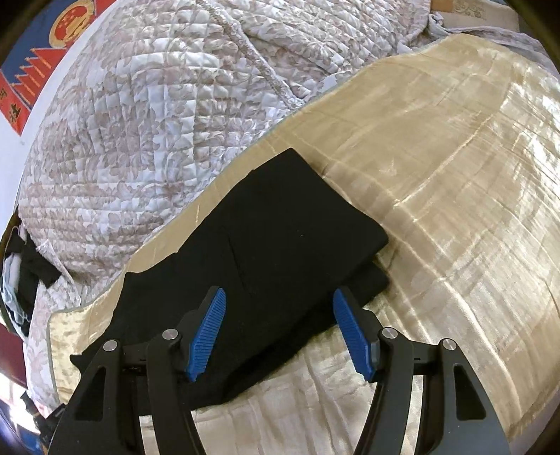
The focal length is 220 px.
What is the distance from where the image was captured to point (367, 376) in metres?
0.058

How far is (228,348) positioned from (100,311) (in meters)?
0.451

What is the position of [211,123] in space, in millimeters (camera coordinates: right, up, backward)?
(-135, 208, -383)

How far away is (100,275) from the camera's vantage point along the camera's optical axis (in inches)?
18.72

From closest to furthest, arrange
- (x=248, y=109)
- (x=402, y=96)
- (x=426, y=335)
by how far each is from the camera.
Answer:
(x=426, y=335) → (x=402, y=96) → (x=248, y=109)

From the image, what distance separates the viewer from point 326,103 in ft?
0.935

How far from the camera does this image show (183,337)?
6.9cm

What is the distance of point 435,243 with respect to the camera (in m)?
0.113

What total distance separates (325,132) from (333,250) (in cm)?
17.0

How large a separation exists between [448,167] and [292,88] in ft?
1.196

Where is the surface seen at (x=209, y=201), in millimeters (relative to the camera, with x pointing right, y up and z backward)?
(-103, 38, -306)

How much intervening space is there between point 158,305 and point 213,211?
13.4cm

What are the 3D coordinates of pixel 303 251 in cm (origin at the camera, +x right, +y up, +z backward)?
(1.7, -1.7, -15.3)

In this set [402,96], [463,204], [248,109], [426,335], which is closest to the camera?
[426,335]

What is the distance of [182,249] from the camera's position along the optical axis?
0.255 m

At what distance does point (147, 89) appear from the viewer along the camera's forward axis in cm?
28.3

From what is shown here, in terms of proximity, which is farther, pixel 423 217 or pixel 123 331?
pixel 123 331

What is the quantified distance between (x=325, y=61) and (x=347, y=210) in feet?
1.297

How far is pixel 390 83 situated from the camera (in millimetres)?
239

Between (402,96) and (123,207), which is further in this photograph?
(123,207)

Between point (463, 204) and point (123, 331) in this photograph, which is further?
point (123, 331)

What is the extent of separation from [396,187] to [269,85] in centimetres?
35.3

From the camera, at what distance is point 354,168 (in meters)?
0.188
